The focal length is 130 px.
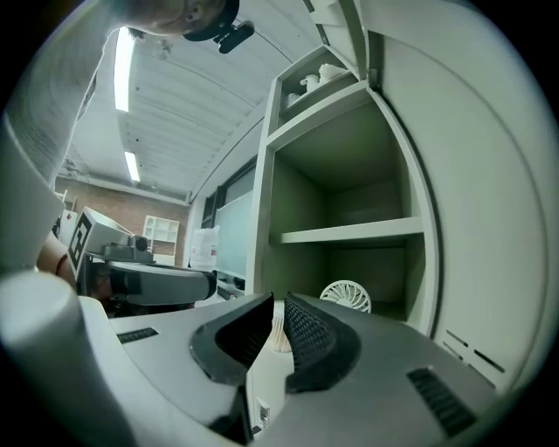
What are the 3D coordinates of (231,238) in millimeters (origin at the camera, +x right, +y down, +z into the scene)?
(-803, 223, 2079)

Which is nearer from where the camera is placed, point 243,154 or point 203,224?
point 243,154

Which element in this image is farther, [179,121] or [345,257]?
[179,121]

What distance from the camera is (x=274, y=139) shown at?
11.00 inches

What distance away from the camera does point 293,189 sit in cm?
40.0

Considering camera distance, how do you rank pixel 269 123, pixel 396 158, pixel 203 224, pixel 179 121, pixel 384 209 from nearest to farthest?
1. pixel 396 158
2. pixel 269 123
3. pixel 384 209
4. pixel 179 121
5. pixel 203 224

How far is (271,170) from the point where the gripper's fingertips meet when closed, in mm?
256

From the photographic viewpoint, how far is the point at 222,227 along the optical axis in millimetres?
2409

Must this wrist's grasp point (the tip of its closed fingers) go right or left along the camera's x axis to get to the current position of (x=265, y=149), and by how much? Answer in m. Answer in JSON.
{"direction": "left", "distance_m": 0.030}

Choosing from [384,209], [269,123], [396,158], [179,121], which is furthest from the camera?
[179,121]

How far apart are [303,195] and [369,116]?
0.290 meters

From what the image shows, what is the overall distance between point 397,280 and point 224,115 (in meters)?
2.386

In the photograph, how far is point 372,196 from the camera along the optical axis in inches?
18.23

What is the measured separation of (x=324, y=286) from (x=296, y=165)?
471 mm

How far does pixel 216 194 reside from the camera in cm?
281.4

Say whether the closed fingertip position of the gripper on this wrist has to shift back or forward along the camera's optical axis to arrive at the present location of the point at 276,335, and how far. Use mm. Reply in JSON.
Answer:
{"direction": "forward", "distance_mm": 73}

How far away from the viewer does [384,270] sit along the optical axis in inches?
15.30

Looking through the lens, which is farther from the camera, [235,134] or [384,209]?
[235,134]

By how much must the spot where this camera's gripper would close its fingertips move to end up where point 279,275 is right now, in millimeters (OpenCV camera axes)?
(7, 72, 209)

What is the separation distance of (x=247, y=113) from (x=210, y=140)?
0.858 meters

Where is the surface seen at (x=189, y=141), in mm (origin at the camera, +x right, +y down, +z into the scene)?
(-1560, -1446, 1797)

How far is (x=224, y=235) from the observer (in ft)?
7.513

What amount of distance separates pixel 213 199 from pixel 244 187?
1.259m

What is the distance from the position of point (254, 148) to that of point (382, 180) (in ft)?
6.271

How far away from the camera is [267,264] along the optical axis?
0.291m

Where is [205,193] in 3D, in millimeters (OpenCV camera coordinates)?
(-1988, -852, 3204)

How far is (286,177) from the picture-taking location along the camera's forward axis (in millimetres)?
377
